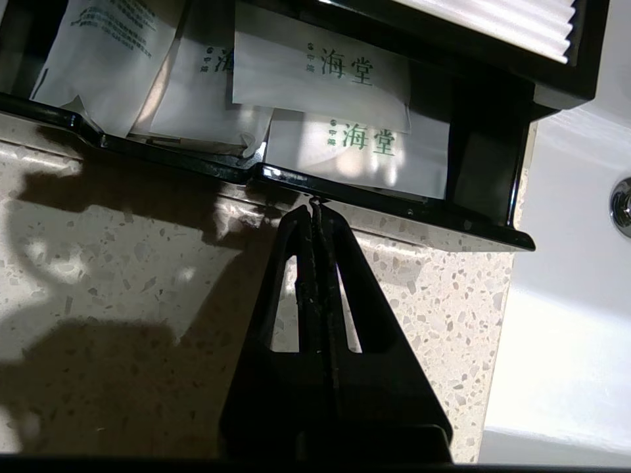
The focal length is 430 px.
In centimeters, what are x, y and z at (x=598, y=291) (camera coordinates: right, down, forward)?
(24.6, 4.8, 39.6)

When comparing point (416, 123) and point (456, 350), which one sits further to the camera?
point (456, 350)

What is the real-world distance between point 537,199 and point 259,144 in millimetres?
321

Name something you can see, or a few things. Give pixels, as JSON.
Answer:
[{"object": "narrower pouch", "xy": [108, 52]}, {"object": "drawer", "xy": [171, 155]}]

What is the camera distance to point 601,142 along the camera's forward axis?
405 millimetres

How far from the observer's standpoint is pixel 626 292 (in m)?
0.405

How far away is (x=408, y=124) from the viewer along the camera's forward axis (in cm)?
15.2

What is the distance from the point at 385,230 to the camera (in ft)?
0.513

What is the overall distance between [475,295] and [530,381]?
0.214m

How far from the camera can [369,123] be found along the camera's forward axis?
5.65 inches

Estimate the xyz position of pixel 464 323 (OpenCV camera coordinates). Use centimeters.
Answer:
(6.3, 3.7, 18.7)

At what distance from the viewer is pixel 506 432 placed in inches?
13.07

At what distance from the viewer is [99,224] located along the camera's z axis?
0.146 meters

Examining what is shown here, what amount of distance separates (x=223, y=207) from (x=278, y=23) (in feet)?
0.216

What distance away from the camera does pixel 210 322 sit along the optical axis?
0.155 metres

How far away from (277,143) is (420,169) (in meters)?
0.053

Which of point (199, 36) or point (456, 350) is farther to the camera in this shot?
point (456, 350)

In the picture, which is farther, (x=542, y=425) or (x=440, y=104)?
(x=542, y=425)
